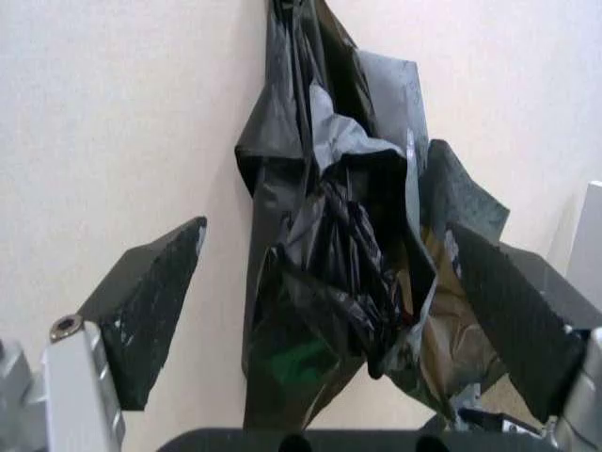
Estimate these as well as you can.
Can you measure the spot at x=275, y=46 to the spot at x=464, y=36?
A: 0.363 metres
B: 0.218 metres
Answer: A
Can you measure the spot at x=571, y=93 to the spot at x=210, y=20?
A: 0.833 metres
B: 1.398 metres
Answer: A
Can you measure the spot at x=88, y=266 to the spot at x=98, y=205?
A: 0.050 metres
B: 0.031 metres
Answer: A
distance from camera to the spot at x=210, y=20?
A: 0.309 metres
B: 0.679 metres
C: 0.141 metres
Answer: A
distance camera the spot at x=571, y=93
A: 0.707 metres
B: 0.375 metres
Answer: A
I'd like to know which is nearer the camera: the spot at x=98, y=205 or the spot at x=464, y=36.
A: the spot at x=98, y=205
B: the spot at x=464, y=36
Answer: A
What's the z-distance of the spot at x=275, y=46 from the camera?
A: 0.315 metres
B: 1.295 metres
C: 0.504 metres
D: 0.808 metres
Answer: A
